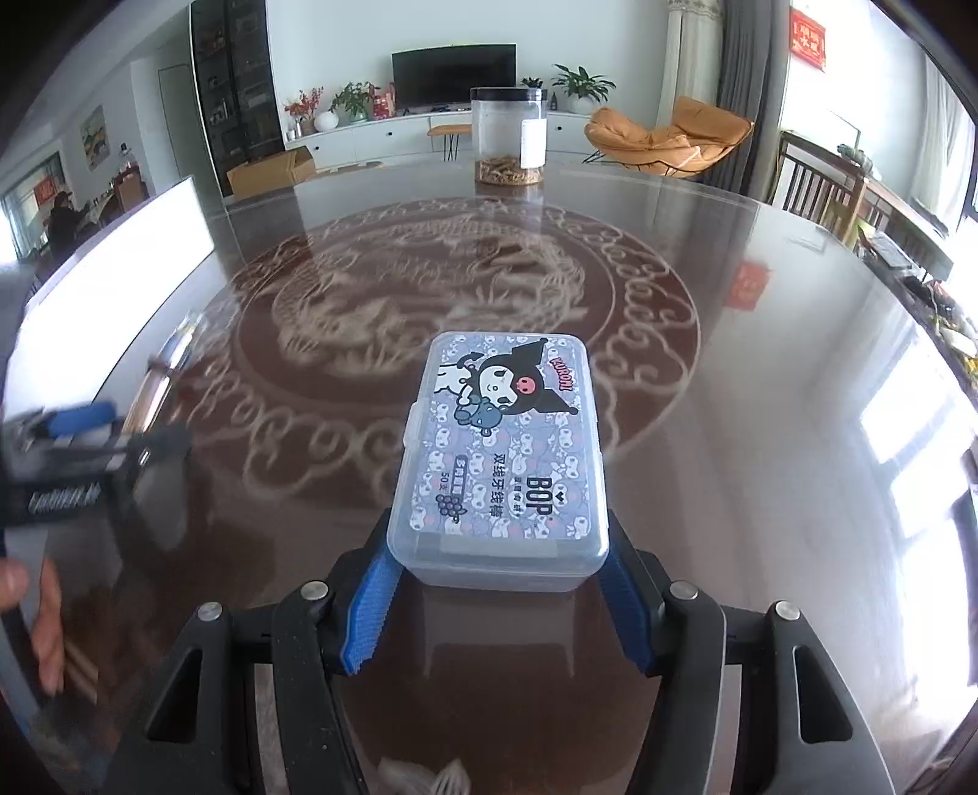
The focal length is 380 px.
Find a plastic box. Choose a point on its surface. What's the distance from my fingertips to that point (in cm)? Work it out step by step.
Where the fingertips would meet: pixel (498, 524), depth ≈ 12.9 cm
Plastic box: pixel (500, 481), depth ≈ 9.5 cm
Ahead = object depth − fingertip depth = 9.5 − 12.9 = -3.4 cm
Right of the fingertips ≈ 0.0 cm
Down from the fingertips ≈ -2.1 cm
Total distance = √(ahead² + right² + down²) = √((-3.4)² + 0.0² + (-2.1)²) = 4.0 cm
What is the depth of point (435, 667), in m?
0.099
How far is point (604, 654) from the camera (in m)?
0.100
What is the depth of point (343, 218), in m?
0.320
